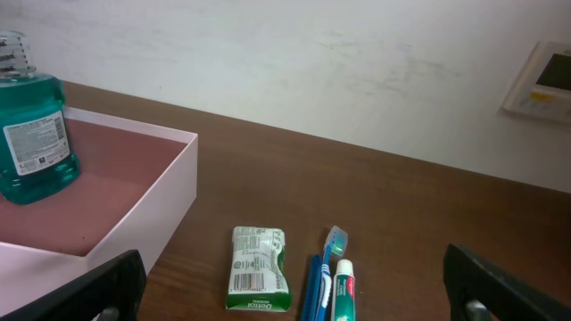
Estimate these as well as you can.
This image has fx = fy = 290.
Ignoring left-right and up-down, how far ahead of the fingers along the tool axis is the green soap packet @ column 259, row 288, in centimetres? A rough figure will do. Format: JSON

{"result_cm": 10}

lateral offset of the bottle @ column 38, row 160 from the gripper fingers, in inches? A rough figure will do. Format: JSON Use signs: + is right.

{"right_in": -10}

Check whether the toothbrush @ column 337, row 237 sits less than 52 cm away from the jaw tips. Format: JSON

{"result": true}

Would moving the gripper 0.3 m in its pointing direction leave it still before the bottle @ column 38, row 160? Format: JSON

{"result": false}

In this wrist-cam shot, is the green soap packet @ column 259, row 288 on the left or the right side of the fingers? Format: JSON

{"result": "left"}

